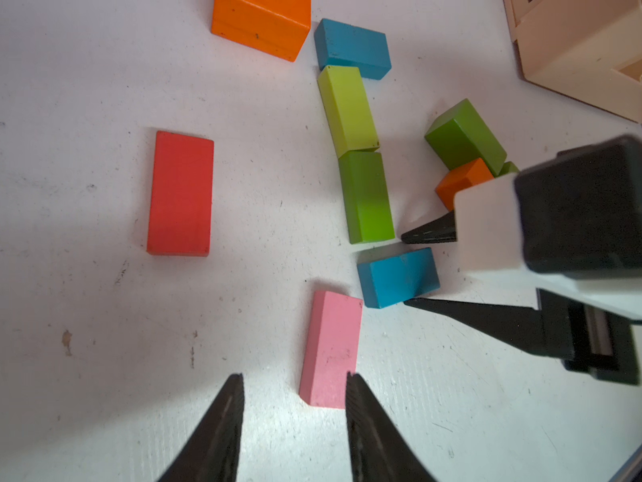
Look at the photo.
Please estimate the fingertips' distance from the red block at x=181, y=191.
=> I'd put it at 0.103 metres.
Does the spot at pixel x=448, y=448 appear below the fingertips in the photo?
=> Yes.
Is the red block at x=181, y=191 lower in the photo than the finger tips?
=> No.
